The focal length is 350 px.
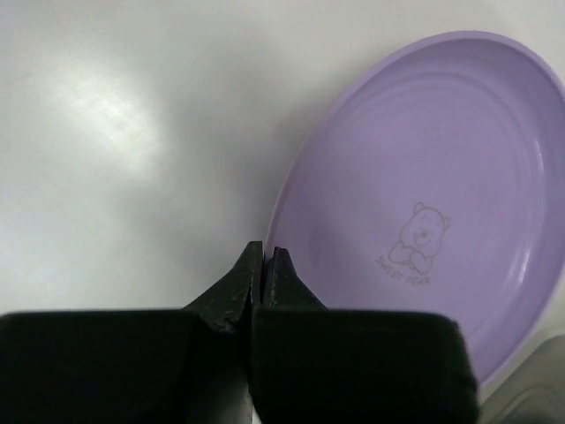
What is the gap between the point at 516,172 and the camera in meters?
0.193

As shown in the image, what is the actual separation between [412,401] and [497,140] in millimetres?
193

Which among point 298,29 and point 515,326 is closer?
point 298,29

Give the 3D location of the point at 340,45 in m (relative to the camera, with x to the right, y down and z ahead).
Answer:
(0.027, -0.080, 0.163)

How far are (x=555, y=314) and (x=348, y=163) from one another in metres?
0.207

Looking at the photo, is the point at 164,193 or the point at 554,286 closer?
the point at 164,193

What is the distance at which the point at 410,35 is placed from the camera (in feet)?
0.560

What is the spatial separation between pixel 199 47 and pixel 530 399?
1.023 ft

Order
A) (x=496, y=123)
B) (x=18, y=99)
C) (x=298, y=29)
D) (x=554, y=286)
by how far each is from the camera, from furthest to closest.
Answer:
(x=554, y=286) → (x=496, y=123) → (x=298, y=29) → (x=18, y=99)

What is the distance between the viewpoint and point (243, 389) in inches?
2.65

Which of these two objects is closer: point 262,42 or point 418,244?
point 262,42

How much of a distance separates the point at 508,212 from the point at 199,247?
17.5 cm

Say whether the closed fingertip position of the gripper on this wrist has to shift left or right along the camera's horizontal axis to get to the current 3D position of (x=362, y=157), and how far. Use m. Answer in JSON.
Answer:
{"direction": "right", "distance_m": 0.043}

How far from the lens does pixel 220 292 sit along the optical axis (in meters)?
0.092

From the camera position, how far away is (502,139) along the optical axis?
18.3cm

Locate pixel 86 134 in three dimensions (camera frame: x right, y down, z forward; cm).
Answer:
(-8.2, -3.3, 14.3)

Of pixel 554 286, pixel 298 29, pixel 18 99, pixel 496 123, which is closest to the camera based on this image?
pixel 18 99

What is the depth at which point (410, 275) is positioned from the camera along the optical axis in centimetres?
18.8

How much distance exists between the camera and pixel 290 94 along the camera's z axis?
161 millimetres

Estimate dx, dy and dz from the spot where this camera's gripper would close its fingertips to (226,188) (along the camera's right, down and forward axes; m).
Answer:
(-0.020, -0.029, 0.014)

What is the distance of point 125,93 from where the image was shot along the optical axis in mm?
143

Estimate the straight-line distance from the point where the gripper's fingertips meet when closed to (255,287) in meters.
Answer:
0.053

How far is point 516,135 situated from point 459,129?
3.9 cm

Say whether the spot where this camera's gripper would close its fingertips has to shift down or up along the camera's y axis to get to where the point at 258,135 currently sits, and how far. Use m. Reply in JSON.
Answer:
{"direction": "up", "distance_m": 0.054}

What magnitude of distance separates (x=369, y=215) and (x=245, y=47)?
0.097 metres

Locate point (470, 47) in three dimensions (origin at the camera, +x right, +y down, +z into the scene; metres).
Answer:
(0.085, -0.076, 0.156)

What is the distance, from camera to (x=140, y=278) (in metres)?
0.161
